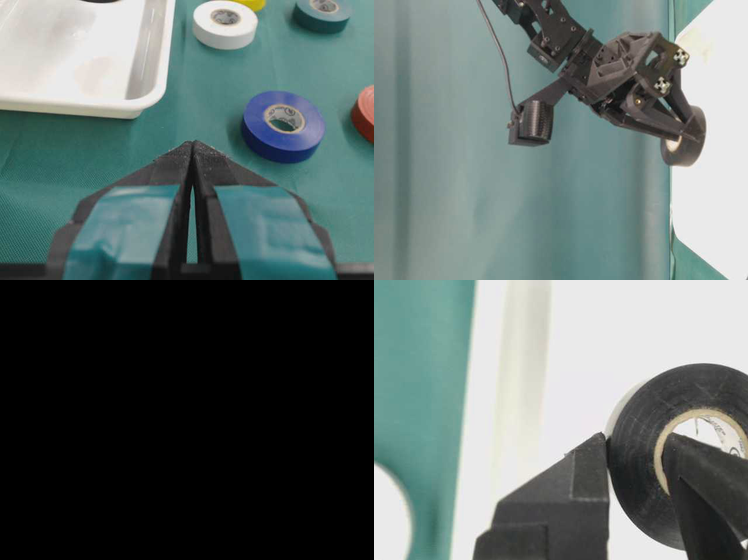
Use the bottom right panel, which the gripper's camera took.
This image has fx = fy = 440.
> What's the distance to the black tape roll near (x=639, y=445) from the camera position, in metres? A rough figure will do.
0.15 m.
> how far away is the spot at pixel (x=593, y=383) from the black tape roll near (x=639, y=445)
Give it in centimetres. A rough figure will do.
10 cm.
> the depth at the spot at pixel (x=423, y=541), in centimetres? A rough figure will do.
22 cm.
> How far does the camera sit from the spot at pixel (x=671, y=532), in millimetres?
155 mm.
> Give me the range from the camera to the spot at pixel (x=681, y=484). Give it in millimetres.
140 mm.
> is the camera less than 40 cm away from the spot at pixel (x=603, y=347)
Yes.
